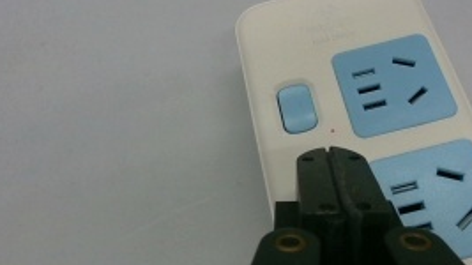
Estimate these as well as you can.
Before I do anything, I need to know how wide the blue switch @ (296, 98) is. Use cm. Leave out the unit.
1
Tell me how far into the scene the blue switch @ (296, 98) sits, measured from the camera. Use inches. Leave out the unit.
5
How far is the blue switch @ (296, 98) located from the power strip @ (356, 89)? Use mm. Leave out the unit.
20
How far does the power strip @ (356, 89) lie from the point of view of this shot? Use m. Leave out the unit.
0.13
